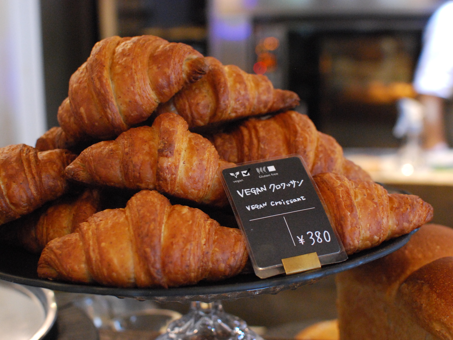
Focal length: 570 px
> In this image, is the price tag holder narrower than 1 inch? Answer yes or no.
no
> Which of the two, the price tag holder or the golden brown croissant at pixel [146, 247], is bigger when measured along its longest axis?
the golden brown croissant
> How long is the gold tape strip physically?
about 1.0 inches
